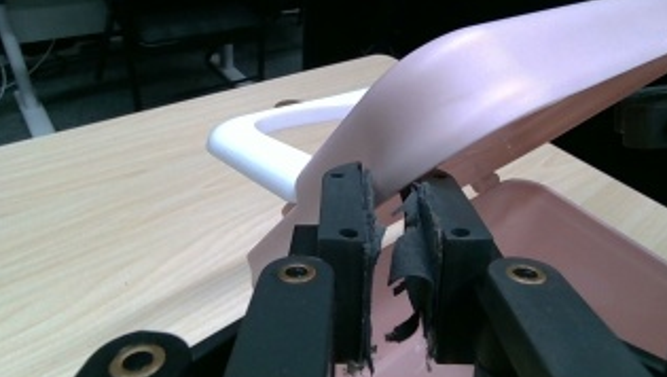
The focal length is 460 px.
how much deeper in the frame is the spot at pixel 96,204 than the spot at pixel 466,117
roughly 34 centimetres
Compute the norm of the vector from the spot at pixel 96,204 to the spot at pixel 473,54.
roughly 42 centimetres
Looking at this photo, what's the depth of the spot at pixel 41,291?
roughly 36 centimetres
